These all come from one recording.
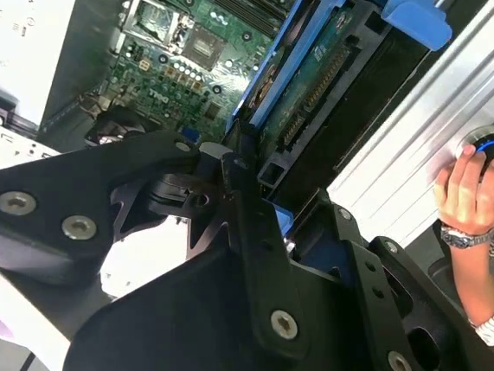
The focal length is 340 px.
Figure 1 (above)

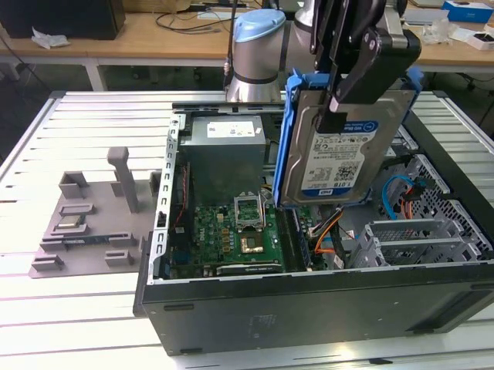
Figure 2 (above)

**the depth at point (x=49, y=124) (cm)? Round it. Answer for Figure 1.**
33

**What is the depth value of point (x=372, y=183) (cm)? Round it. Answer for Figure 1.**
52

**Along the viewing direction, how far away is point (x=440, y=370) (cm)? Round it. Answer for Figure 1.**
8

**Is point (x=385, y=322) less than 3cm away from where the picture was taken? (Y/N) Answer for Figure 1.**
N

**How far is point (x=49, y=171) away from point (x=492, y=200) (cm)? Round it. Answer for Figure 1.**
52

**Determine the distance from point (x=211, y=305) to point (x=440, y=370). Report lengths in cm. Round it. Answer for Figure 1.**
6

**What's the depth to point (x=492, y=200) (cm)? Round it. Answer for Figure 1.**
44

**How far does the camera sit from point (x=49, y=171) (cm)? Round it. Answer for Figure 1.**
8

